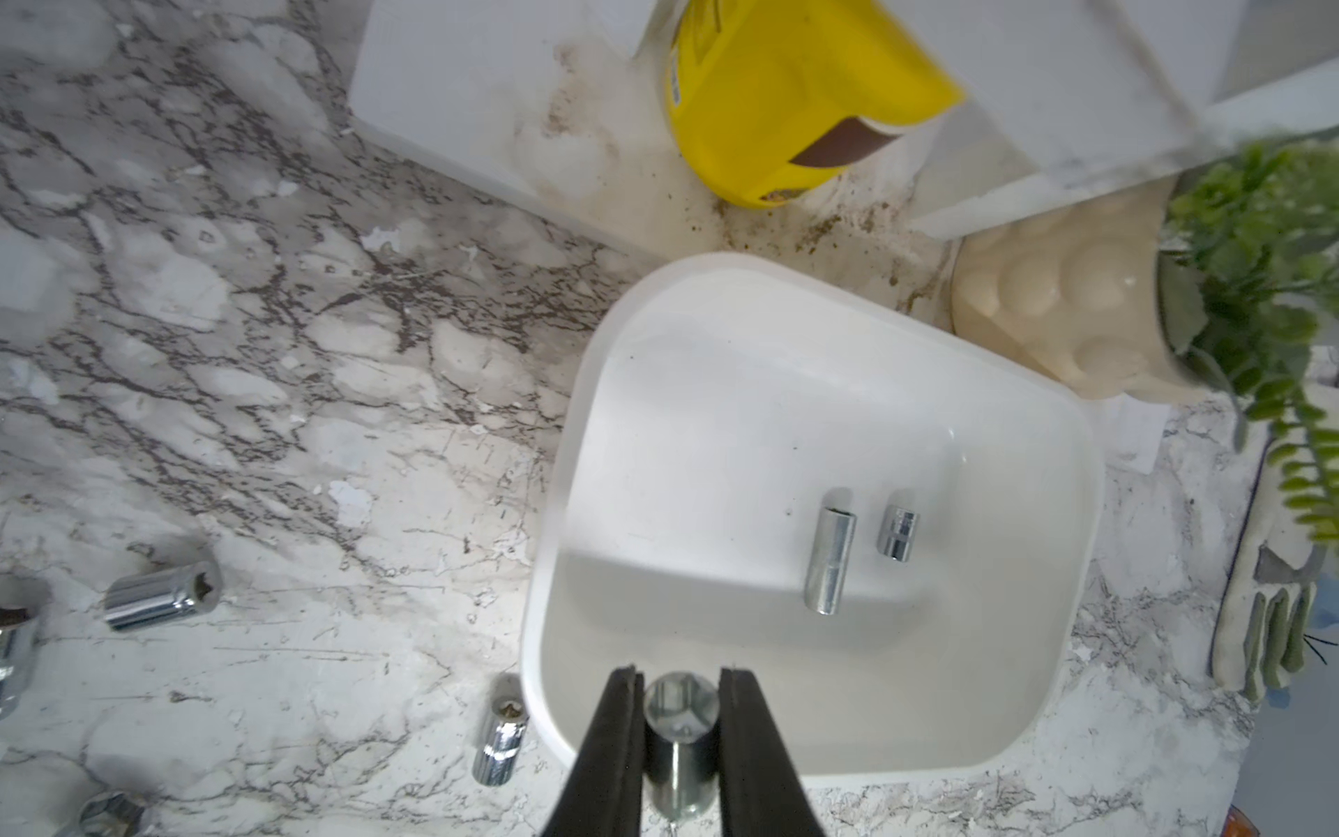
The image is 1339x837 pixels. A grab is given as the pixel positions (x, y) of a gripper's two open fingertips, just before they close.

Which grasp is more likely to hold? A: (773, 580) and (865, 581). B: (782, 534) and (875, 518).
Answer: A

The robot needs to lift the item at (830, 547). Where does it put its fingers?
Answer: [[824, 617], [827, 495]]

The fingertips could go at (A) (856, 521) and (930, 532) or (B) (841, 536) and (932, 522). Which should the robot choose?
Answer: A

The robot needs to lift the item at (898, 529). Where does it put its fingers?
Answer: [[887, 587], [903, 471]]

